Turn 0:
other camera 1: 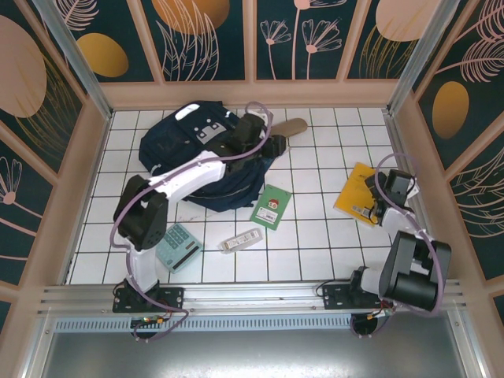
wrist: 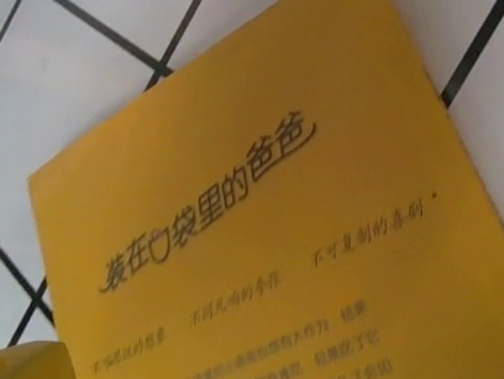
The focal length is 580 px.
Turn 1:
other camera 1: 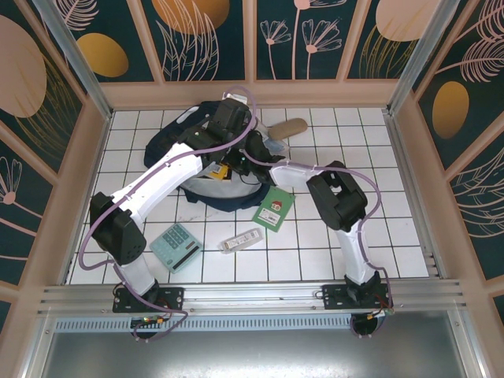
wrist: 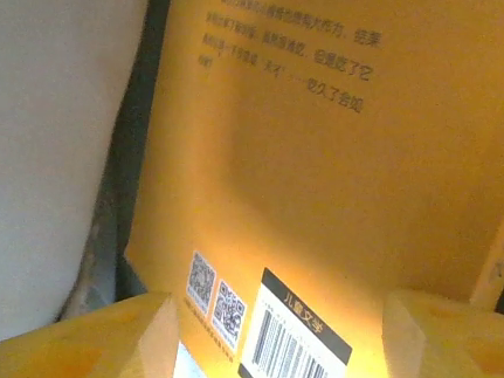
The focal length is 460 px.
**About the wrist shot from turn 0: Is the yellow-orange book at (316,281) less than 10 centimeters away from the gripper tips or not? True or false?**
true

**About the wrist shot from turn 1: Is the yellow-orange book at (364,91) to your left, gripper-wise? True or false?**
false

